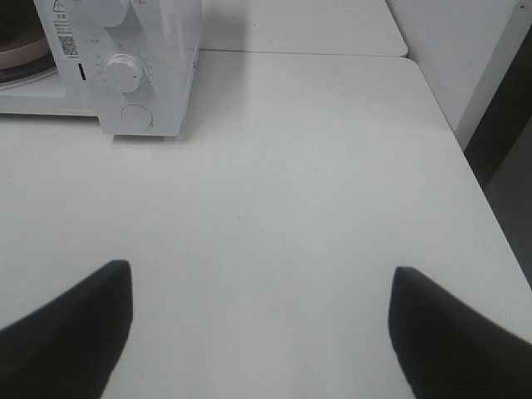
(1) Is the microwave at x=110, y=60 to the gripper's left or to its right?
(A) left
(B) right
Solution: A
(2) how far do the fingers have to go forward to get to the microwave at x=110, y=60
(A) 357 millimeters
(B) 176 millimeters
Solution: A
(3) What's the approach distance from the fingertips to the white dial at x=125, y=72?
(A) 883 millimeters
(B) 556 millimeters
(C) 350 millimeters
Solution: C
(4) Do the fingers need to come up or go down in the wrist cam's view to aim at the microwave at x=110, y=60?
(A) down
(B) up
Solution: B
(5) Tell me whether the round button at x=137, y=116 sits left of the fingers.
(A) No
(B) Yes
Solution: B
